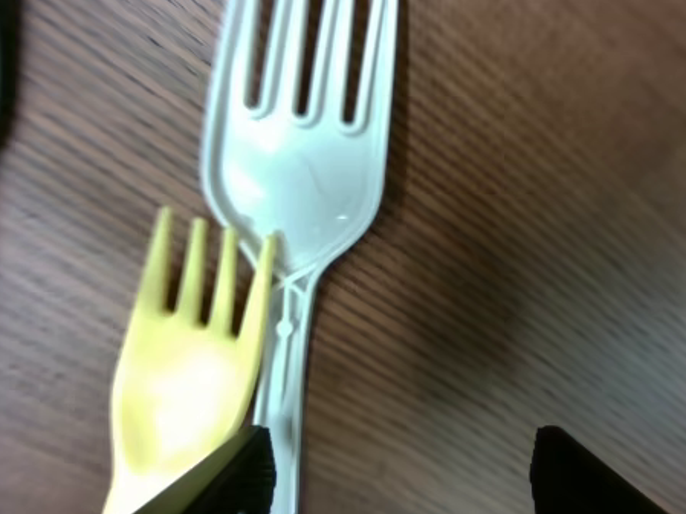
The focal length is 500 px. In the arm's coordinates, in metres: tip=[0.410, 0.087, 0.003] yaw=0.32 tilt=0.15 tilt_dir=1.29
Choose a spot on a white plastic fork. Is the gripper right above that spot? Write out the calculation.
White plastic fork: pixel (292, 165)
Spot straight below the gripper: (398, 412)
Error right in the picture ≈ -0.018 m
Error up in the picture ≈ 0.052 m
Picture right, in the arm's axes = (cos(yaw), sin(yaw)) = (cos(0.32), sin(0.32)) = (0.949, 0.315)
Picture up, in the arm's axes = (-sin(yaw), cos(yaw)) = (-0.315, 0.949)
Move = error right × picture right + error up × picture up = -0.018 × (0.949, 0.315) + 0.052 × (-0.315, 0.949) = (-0.033, 0.044) m
Goal = tip + move = (0.410, 0.087) + (-0.033, 0.044) = (0.377, 0.131) m
Distance to move = √((-0.033)² + 0.044²) = 0.055 m
Lined up (within 0.02 m)? 0.055 ≥ 0.02, so no
